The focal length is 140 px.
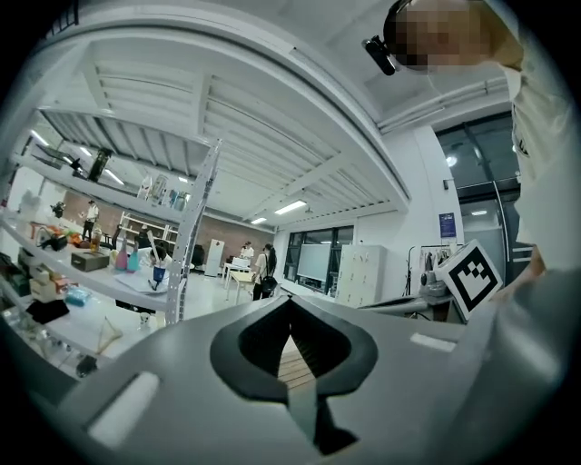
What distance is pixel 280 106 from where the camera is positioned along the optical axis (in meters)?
1.03

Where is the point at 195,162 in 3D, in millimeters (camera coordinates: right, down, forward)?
(-675, -489, 803)

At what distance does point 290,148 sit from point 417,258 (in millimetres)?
2896

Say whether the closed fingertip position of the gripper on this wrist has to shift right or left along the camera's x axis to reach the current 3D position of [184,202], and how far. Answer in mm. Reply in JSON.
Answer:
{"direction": "left", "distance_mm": 622}

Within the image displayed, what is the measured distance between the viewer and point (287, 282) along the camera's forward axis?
5.09m

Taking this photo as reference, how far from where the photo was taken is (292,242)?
5.25 meters

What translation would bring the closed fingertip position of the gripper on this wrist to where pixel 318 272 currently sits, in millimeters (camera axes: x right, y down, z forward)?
(913, 1331, 4336)

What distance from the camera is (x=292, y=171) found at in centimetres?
245.1

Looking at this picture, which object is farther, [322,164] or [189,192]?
[189,192]

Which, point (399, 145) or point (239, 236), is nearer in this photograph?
point (399, 145)

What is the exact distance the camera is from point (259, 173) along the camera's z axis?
8.800 ft

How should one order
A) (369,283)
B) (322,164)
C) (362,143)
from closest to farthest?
(362,143) < (322,164) < (369,283)

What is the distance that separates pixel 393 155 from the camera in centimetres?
289.0

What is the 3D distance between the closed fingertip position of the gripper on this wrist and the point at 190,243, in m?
1.20

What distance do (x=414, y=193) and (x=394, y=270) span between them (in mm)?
1742

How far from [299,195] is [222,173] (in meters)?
1.87

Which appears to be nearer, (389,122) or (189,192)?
(389,122)

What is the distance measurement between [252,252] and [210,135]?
3.96 m

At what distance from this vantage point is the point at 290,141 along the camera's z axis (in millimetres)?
1762

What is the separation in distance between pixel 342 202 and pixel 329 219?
0.98 meters

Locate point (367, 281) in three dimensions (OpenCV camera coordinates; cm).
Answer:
(155.1, 102.2, 248.5)

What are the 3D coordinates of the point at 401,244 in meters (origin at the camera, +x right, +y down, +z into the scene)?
(2.349, 0.297, 2.439)

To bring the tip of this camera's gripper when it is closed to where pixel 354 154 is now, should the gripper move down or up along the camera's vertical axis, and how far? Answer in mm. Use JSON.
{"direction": "up", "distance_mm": 976}

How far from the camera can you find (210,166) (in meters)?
0.60

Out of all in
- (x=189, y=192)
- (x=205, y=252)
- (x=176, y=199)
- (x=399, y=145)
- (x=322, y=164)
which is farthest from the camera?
(x=205, y=252)

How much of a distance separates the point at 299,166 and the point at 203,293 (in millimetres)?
3724

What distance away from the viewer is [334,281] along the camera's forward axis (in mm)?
3928
